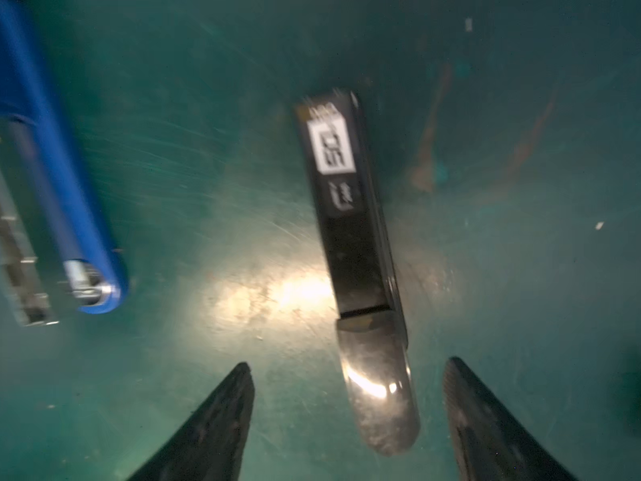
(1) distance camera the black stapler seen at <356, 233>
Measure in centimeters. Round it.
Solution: 11
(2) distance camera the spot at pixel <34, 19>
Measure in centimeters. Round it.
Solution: 13
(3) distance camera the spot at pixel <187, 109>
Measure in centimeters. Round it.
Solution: 14
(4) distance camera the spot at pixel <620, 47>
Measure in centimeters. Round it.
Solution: 10
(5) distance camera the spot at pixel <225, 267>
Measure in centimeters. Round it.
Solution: 17
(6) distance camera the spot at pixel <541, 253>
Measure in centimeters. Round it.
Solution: 14
